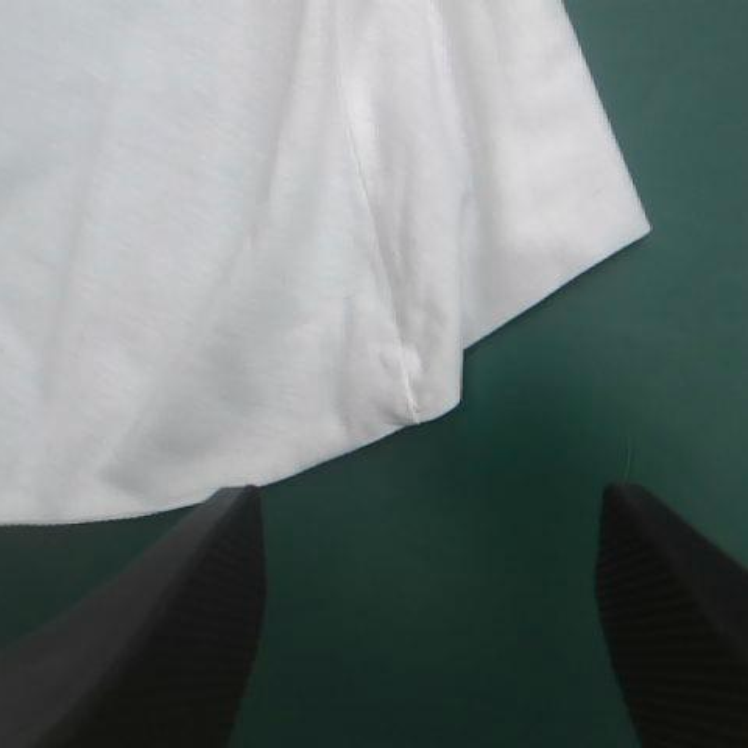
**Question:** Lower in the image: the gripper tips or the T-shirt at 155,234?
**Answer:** the gripper tips

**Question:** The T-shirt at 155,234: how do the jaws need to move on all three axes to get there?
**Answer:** left by 3.4 inches / up by 0.6 inches / forward by 5.6 inches

